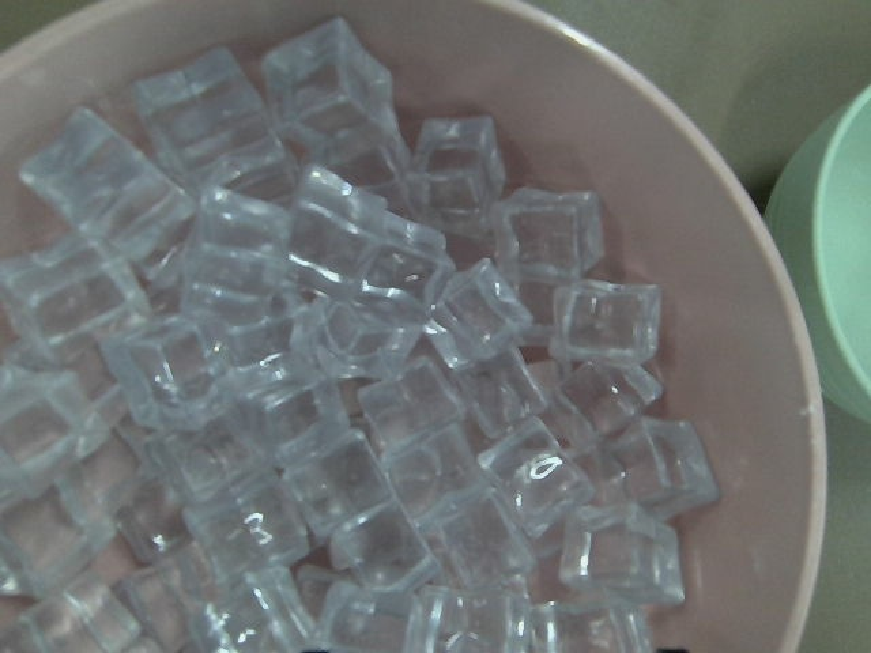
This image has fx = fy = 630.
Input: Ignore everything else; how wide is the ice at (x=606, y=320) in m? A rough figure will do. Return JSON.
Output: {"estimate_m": 0.03}
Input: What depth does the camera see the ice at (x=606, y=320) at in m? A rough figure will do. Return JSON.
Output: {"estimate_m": 0.18}
